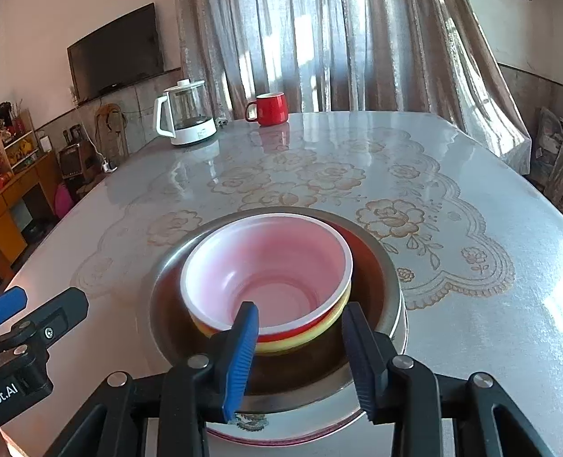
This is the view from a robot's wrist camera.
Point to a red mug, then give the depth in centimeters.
(268,109), 72 cm
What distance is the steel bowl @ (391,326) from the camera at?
about 13 cm
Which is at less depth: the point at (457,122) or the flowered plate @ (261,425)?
the flowered plate @ (261,425)
